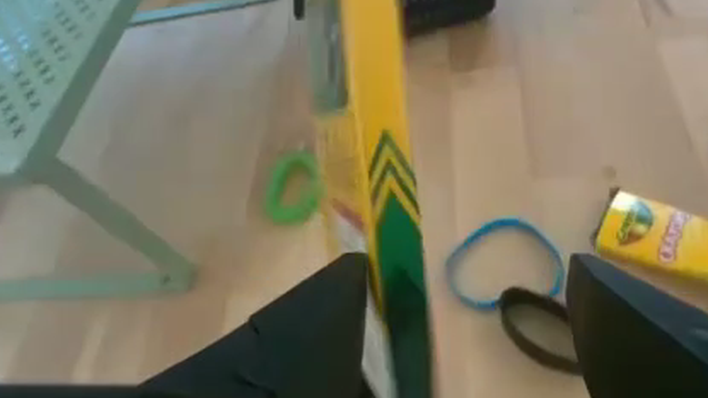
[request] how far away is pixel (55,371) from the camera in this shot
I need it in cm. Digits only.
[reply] 35.3
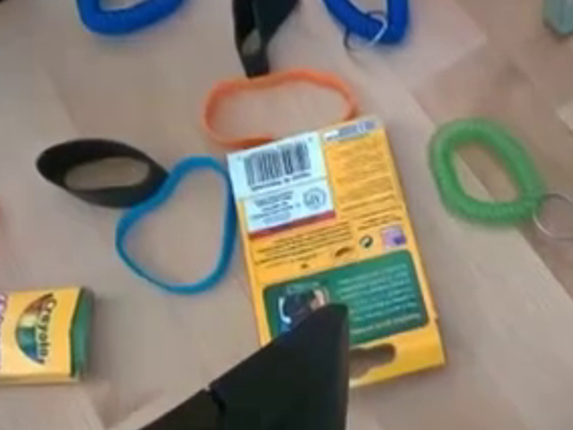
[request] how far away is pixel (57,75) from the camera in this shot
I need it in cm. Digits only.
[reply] 35.3
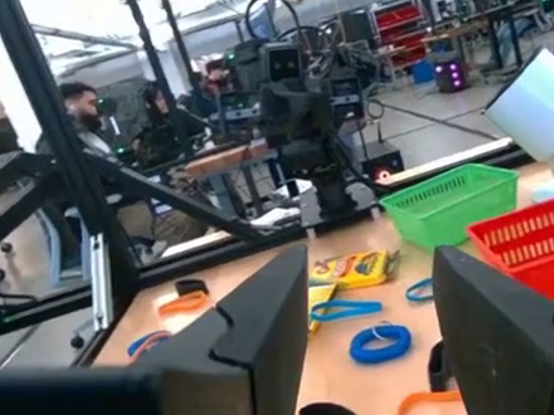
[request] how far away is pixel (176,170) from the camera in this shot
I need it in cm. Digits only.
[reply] 208.9
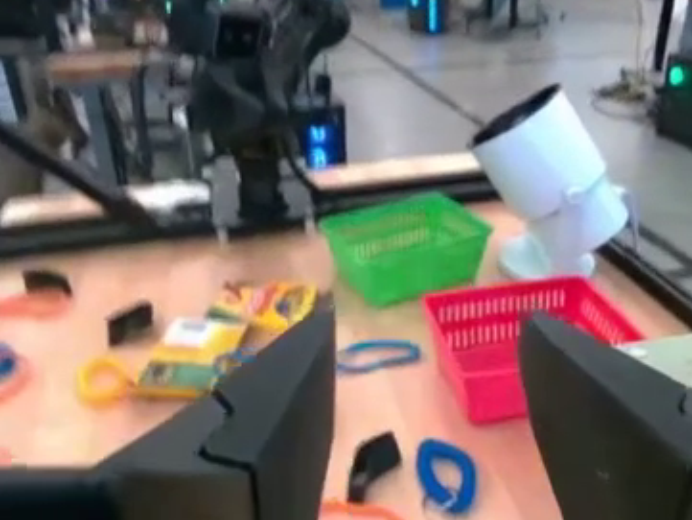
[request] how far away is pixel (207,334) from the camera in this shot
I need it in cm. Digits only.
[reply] 57.4
